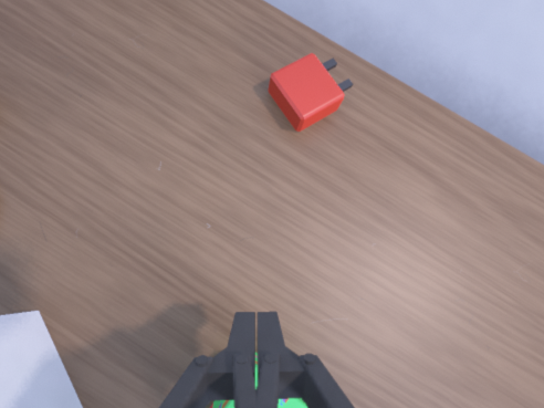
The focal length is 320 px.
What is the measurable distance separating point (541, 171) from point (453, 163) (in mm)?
79

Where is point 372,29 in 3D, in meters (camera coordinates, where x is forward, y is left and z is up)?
(0.518, -0.159, 0.279)

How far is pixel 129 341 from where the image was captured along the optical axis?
21.2cm

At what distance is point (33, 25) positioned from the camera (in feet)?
0.849

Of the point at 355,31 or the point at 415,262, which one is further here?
the point at 355,31

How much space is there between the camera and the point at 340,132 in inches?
10.45

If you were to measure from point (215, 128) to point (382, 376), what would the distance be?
0.714 ft

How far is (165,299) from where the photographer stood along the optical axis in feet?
0.722

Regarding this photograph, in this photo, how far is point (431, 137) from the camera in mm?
274

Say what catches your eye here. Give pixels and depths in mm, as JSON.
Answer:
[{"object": "charger", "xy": [306, 91], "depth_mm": 244}]

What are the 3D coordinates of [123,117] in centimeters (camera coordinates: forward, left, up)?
(24.8, 11.5, 6.6)

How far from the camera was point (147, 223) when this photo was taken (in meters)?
0.231

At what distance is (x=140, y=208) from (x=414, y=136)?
0.225 metres

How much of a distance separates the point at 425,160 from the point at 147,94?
231 mm

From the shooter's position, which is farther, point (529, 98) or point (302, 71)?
point (529, 98)

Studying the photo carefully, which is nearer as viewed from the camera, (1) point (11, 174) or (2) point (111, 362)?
(2) point (111, 362)

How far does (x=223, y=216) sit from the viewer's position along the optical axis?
0.238 meters

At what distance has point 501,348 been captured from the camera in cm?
23.7
